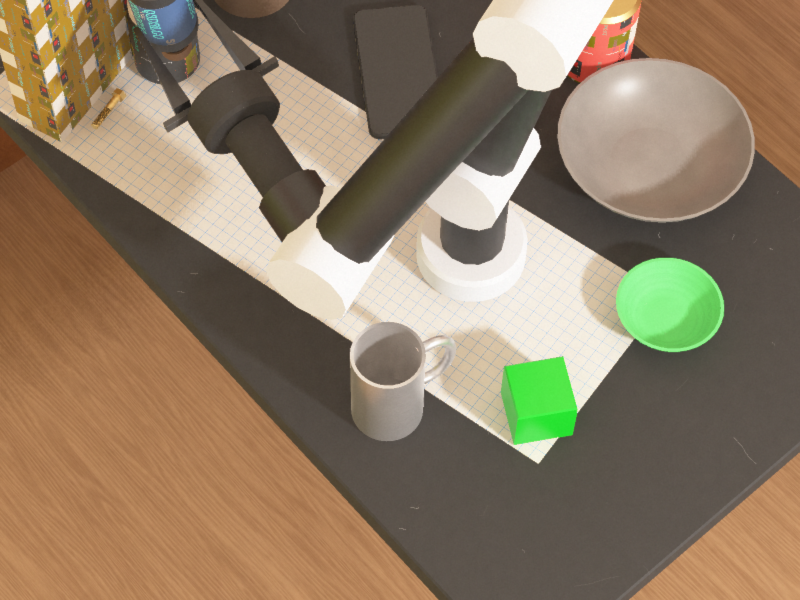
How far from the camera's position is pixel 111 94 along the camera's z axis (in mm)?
1926

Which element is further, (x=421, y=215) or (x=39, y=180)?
(x=39, y=180)

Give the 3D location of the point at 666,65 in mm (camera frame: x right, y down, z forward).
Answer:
(265, -233, 1909)

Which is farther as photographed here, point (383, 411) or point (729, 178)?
point (729, 178)

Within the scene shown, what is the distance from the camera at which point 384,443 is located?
1746mm

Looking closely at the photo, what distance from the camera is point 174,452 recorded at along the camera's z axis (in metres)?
2.627

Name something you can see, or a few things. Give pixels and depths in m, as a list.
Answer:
- cube (538, 400): 1.707 m
- phone (393, 62): 1.947 m

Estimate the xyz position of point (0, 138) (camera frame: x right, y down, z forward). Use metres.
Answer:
(-0.580, -0.234, 2.791)

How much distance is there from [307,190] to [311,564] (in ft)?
3.238

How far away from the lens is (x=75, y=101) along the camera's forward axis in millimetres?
1887

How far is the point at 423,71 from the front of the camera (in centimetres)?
194.2

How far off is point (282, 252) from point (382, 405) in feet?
0.534

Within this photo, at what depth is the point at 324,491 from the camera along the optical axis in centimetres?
260.1

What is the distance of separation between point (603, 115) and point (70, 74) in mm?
524

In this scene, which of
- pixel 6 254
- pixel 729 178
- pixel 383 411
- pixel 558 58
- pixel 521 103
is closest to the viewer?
pixel 558 58

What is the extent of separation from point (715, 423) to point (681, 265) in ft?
0.515

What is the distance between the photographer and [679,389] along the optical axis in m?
1.777

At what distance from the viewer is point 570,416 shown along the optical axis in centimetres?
171.4
